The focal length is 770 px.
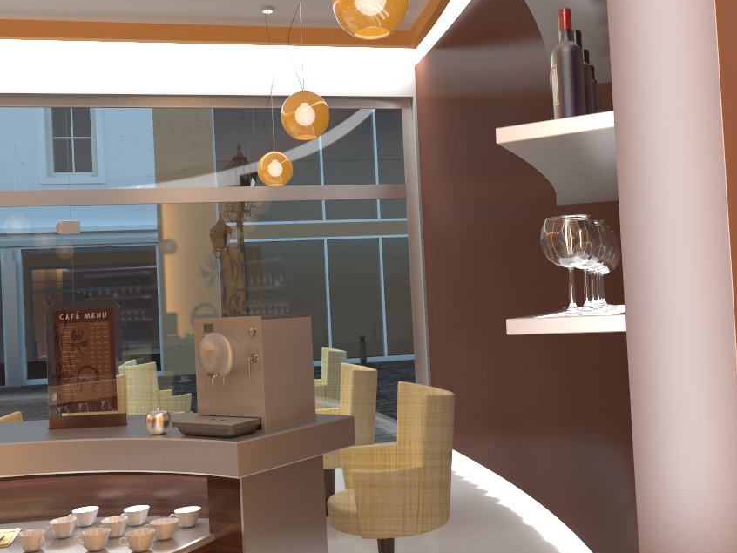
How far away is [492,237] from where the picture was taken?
5.81m

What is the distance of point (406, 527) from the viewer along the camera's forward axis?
3641mm

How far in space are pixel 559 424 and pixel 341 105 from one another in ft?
13.8

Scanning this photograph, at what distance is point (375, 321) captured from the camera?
299 inches

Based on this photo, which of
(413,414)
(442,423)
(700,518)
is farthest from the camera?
(413,414)

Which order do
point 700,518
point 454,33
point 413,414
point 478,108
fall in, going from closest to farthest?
1. point 700,518
2. point 413,414
3. point 478,108
4. point 454,33

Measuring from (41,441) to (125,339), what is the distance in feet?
16.2

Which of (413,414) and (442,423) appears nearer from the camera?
(442,423)

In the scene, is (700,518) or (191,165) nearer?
(700,518)

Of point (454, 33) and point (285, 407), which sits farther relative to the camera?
point (454, 33)

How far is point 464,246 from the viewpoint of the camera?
649 centimetres

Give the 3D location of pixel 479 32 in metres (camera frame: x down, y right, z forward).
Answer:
(-1.86, 0.85, 5.92)

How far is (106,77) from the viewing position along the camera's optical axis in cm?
706

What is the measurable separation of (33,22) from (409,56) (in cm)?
342

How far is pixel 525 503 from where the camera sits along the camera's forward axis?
543 cm

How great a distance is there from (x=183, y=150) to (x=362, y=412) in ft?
10.9

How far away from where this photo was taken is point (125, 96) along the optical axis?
7.16m

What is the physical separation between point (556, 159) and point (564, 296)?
251 cm

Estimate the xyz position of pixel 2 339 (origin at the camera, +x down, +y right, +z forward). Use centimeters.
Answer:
(56, -326, 684)

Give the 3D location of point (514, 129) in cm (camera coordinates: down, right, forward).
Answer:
(-32, 32, 169)

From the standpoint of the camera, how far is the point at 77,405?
8.36 feet

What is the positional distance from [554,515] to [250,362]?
10.3 ft

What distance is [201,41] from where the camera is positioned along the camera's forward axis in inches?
269
